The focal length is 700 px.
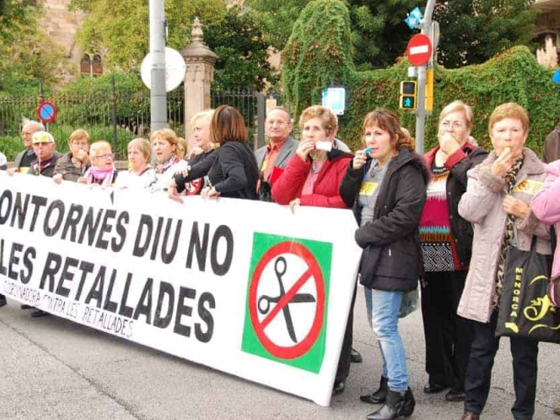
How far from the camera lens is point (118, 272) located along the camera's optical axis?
5685 mm

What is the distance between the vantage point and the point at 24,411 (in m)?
4.27

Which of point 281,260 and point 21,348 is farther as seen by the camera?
point 21,348

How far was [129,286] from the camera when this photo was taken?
220 inches

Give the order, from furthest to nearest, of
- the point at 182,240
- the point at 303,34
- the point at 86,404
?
the point at 303,34
the point at 182,240
the point at 86,404

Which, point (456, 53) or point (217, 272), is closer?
point (217, 272)

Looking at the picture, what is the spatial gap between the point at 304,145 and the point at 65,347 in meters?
2.74

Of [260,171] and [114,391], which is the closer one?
[114,391]

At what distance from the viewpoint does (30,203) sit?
6.64 m

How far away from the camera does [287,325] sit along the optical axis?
4.50 meters

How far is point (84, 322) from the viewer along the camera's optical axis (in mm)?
5882

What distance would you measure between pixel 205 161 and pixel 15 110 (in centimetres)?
1561

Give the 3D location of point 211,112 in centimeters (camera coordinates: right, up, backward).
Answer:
(-56, 80, -575)

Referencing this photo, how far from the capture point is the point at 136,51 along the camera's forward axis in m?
24.9

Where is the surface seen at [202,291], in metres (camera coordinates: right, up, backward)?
(-0.56, -0.58, -5.04)

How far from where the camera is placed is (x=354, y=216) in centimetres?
424

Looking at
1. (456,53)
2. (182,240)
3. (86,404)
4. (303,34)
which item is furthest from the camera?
(456,53)

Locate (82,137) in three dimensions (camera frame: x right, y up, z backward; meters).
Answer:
(-2.03, 0.74, -7.23)

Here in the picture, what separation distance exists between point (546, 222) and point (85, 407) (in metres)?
2.91

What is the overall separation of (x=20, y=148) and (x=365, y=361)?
53.0 feet

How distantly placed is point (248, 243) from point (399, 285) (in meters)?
1.22

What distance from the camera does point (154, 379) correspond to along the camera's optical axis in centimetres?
485

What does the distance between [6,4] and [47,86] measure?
21.7 feet
